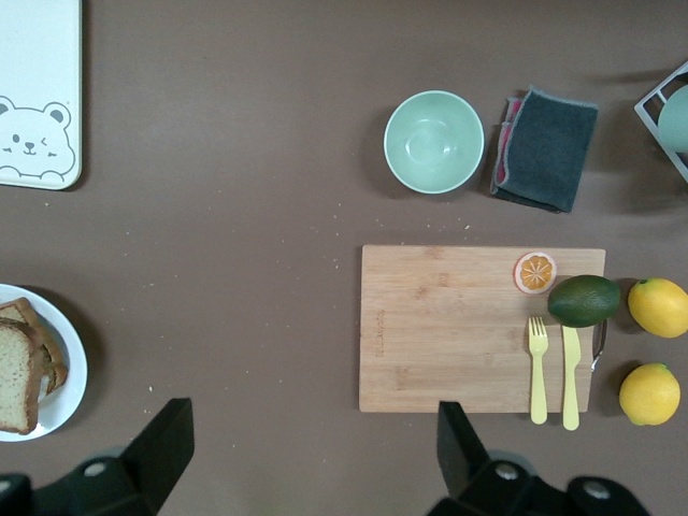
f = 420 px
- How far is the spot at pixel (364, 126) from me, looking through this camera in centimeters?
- 54.4 cm
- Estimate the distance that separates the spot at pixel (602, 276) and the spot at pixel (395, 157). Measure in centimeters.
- 32.2 cm
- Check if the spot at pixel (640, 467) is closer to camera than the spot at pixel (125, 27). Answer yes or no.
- no
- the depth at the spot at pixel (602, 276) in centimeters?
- 55.4 cm
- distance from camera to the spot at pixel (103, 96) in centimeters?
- 53.7 cm
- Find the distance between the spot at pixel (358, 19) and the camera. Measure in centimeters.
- 52.5 cm
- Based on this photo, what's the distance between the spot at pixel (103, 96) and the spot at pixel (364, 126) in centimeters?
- 34.3 cm
